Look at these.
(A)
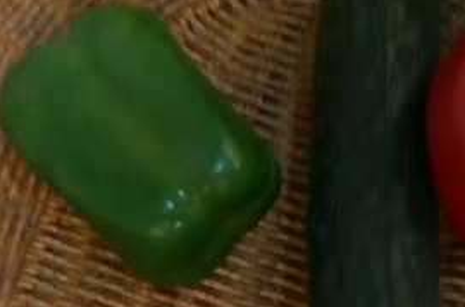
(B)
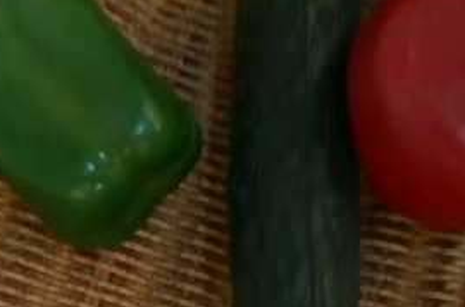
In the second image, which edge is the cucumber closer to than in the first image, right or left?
left
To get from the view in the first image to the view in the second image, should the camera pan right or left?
right
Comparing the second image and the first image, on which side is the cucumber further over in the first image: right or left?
right
